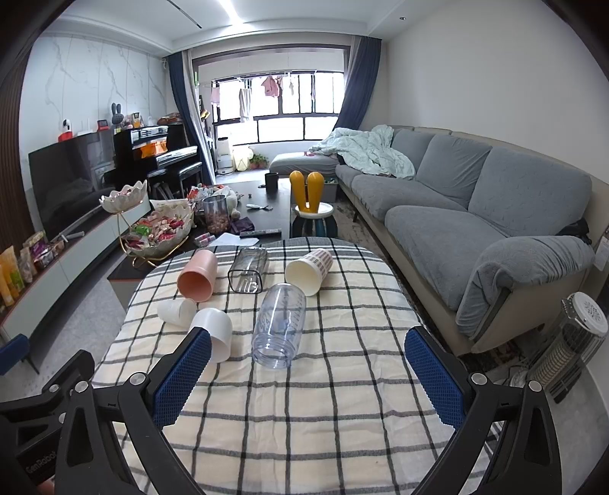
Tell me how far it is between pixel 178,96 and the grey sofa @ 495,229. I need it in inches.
154.6 inches.
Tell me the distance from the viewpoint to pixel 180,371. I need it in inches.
3.0 inches.
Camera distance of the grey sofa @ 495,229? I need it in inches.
36.9 inches.
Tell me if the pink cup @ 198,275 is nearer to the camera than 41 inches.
Yep.
